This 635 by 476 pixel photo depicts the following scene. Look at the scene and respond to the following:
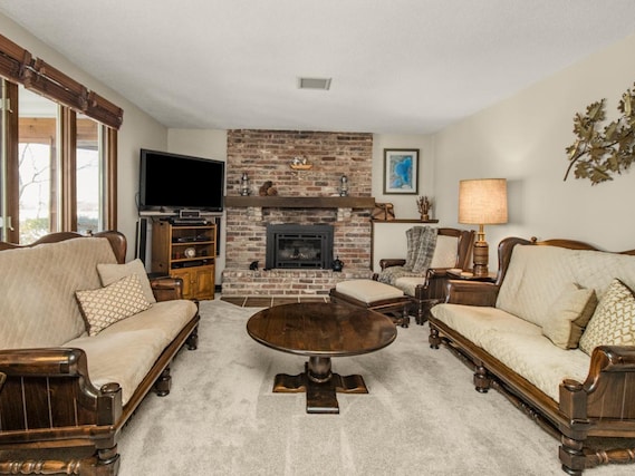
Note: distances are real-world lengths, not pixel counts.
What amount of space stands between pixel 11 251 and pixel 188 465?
141 centimetres

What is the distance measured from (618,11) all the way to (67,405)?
11.3 feet

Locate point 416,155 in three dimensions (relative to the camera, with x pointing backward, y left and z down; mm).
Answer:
(-5658, -1478, -1234)

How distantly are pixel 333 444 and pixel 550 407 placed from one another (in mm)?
1022

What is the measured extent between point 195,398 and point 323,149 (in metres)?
4.01

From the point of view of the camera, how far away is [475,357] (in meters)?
2.45

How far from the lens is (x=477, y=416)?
6.94 ft

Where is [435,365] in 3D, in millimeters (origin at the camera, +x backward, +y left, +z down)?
(-2826, -878, 947)

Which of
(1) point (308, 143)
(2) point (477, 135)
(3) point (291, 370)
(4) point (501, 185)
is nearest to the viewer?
(3) point (291, 370)

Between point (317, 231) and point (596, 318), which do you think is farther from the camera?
point (317, 231)

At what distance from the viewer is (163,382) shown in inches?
88.6

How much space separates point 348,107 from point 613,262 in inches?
112

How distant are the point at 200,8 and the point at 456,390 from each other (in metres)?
2.79

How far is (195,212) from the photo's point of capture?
4799 millimetres

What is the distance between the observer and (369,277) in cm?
527

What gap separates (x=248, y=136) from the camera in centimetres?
534

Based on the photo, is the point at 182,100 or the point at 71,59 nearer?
the point at 71,59

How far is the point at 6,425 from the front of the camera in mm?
1481

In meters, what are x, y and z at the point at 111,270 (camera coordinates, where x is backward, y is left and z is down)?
(-2.63, 1.48, 0.23)

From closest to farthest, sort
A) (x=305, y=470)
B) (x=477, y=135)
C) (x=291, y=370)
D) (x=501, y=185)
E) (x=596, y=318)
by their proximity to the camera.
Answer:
(x=305, y=470)
(x=596, y=318)
(x=291, y=370)
(x=501, y=185)
(x=477, y=135)

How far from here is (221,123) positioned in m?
4.93

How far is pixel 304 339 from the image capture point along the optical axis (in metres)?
2.21
